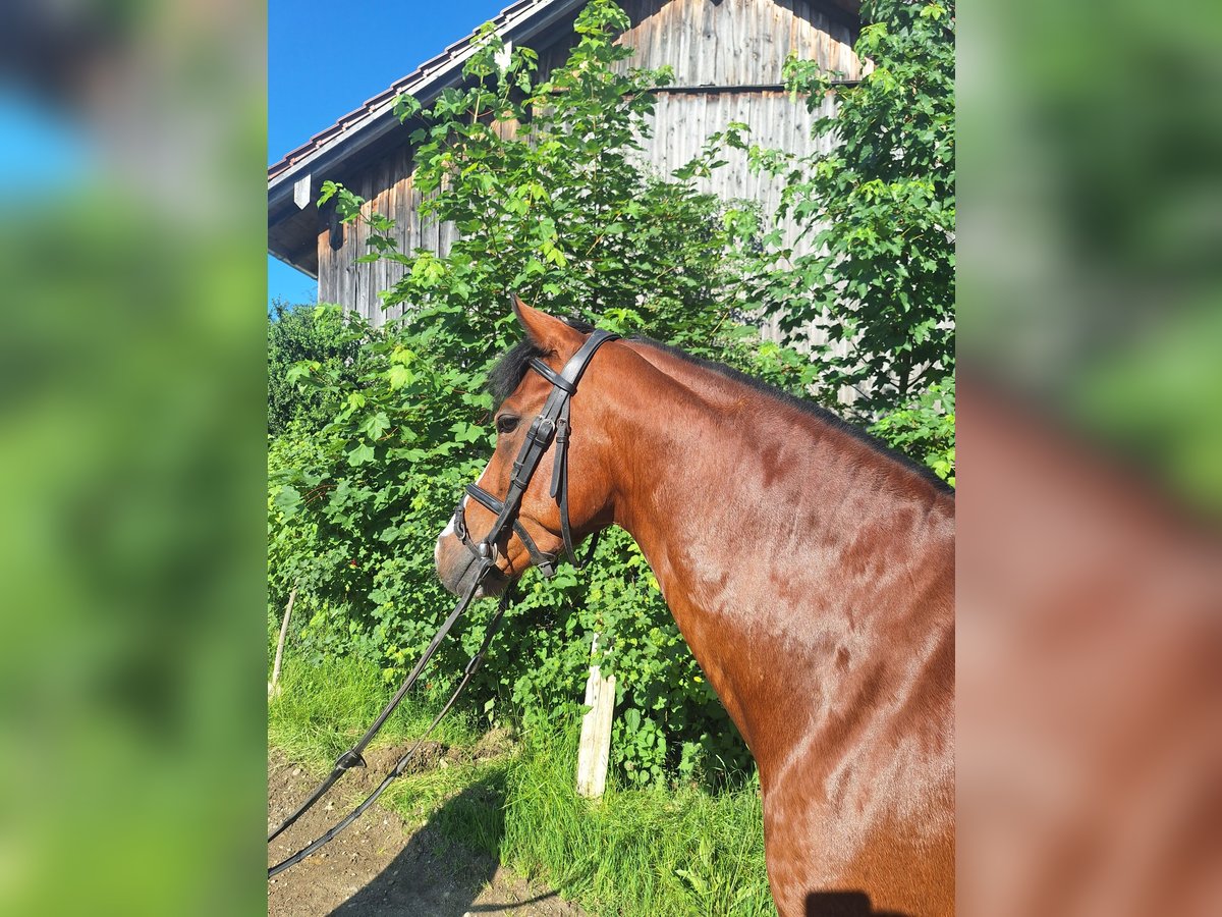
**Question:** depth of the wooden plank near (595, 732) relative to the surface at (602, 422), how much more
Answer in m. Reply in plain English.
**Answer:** About 0.95 m.

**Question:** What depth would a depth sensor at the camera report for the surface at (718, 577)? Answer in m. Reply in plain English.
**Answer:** Its depth is about 1.08 m.

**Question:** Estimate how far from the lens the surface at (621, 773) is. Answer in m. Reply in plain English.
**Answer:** About 2.28 m from the camera.

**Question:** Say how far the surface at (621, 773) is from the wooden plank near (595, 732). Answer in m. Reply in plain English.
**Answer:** approx 0.20 m

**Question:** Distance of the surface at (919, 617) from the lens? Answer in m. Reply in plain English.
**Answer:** That's 0.94 m.

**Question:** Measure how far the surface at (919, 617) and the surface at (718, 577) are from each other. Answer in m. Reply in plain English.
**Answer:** 0.25 m

